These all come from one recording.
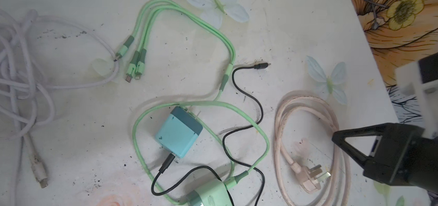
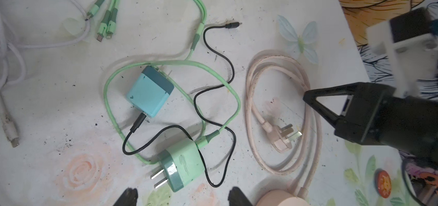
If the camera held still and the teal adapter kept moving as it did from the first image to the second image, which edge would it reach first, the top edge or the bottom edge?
The top edge.
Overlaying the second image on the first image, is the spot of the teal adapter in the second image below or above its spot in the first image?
Above.
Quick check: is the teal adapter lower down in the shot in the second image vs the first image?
No.
